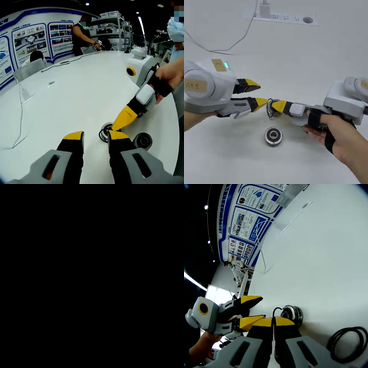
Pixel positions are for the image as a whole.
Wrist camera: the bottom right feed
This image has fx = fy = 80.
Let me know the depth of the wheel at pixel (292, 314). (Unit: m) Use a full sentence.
From the lens, the wheel at pixel (292, 314) is about 0.110 m away.
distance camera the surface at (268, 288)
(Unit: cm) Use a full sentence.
The distance between the lens and the surface at (268, 288) is 28.9 cm.
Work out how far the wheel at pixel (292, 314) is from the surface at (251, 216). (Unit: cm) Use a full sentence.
Taking depth into account, the wheel at pixel (292, 314) and the surface at (251, 216) are 244.3 cm apart.
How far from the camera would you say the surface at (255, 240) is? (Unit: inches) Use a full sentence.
Measured from the camera, the surface at (255, 240) is 101.0 in away.
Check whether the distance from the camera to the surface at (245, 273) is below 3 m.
yes
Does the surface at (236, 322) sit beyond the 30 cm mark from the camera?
no
